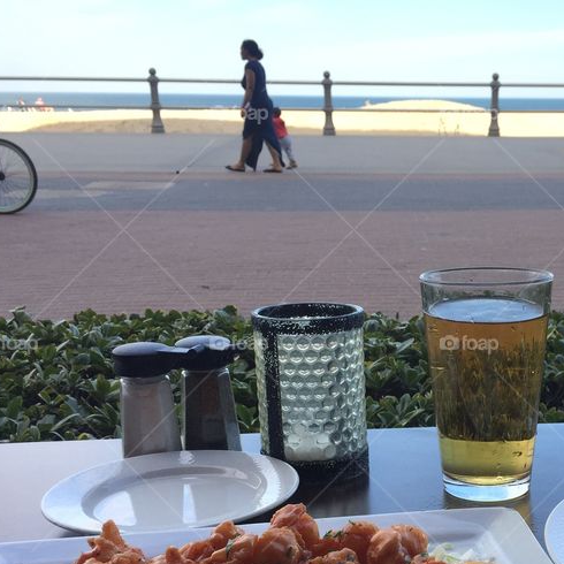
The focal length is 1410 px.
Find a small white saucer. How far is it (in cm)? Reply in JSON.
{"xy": [169, 490], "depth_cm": 91.7}
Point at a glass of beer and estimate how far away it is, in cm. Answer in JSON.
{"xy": [487, 375], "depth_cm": 87.4}
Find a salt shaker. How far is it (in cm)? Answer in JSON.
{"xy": [147, 397], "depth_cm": 94.7}
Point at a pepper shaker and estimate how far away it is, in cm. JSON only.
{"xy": [208, 395], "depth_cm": 97.4}
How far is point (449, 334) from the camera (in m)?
0.873
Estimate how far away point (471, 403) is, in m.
0.882
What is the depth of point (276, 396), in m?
0.943
